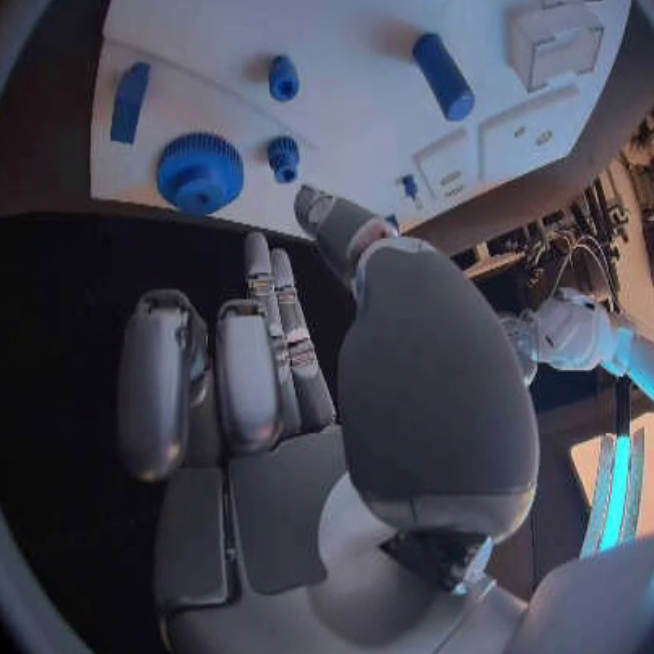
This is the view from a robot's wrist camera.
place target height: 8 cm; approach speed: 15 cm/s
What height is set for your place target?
The place target height is set to 8 cm.
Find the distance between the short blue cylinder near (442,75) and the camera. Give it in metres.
about 0.061 m
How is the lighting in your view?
It's rather dim, with the edges and the area below the table in deep shadow.
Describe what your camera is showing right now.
A grey robotic hand is in front of a pale work surface holding several blue parts, including a toothed gear, with another robot arm and some cables off to the right.
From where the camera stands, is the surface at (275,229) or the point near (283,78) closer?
the point near (283,78)
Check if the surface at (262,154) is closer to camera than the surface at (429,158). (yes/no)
yes
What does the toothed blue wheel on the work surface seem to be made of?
Blue plastic
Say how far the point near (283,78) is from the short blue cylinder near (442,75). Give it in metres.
about 0.070 m
